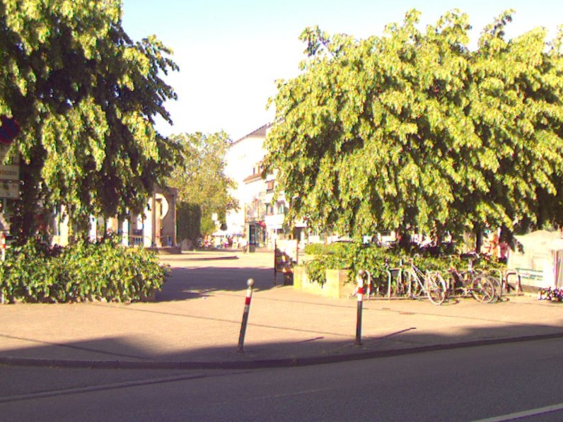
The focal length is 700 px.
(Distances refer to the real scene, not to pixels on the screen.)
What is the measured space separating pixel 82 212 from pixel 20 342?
20.1ft

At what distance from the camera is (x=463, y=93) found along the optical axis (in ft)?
58.3

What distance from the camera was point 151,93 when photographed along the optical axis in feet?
52.2

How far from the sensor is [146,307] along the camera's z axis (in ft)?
42.1

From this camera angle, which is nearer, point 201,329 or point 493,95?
point 201,329

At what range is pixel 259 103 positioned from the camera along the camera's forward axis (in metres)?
19.2

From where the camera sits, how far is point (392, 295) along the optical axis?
1658cm

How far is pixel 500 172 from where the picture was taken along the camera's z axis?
63.1 feet

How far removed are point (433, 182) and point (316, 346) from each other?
8.37m

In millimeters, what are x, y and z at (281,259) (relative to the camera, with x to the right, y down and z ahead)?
(-52, 1310, 19494)

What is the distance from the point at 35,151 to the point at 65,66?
2.15 metres

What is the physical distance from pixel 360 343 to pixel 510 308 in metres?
5.98

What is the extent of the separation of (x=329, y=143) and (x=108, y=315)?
7833 millimetres

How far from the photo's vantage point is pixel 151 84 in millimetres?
16119

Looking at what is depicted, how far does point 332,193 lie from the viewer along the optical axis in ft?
57.1

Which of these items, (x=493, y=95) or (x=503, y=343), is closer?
(x=503, y=343)

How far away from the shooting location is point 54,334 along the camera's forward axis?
9.63 meters

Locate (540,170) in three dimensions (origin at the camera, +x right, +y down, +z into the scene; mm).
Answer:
(6667, -1017, 19116)

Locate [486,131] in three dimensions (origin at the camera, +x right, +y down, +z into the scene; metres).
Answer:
(4.95, -1.87, 17.80)

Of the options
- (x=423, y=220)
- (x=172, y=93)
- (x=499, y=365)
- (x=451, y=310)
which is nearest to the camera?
(x=499, y=365)

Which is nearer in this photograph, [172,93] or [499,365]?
[499,365]

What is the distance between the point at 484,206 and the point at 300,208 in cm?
456

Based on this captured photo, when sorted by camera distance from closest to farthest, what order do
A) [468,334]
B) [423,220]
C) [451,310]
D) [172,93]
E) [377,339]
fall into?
[377,339]
[468,334]
[451,310]
[172,93]
[423,220]
